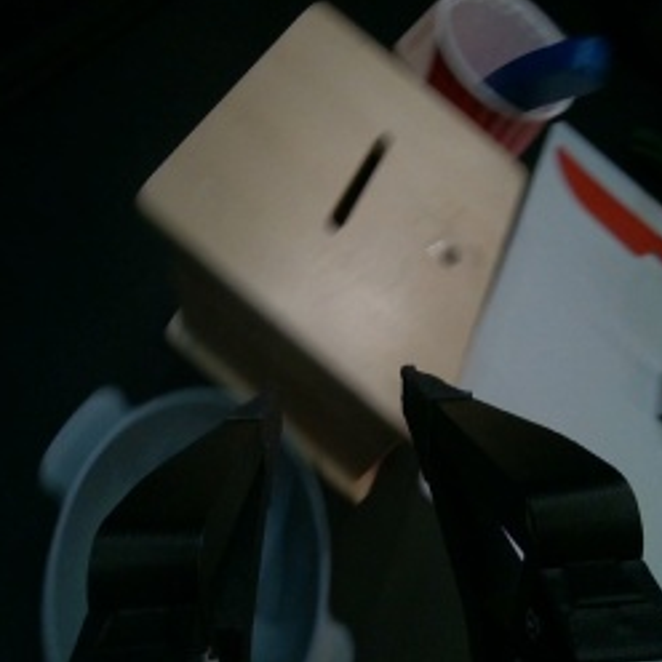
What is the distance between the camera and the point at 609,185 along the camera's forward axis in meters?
0.403

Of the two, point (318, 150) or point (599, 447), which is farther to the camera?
point (599, 447)

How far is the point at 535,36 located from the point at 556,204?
0.123 m

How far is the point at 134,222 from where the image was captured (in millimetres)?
285

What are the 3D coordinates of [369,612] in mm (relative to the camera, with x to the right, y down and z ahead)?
(23, 124, 244)

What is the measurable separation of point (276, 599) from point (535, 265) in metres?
0.280

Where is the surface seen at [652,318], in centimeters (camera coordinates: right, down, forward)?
(28.4, -0.8, 36.2)

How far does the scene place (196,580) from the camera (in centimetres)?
6.9

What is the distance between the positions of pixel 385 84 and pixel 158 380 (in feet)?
0.610

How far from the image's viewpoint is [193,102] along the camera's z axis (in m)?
0.324

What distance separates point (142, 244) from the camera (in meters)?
0.282

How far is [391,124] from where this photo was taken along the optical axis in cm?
21.7

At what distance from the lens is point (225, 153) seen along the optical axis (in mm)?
187

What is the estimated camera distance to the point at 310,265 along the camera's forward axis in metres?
0.180

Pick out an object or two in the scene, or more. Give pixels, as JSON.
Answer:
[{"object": "orange box", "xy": [340, 228]}, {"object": "bowl", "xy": [102, 495]}]

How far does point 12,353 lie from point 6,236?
61mm

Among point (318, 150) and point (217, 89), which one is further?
point (217, 89)

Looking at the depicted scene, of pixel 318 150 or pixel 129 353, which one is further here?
pixel 129 353
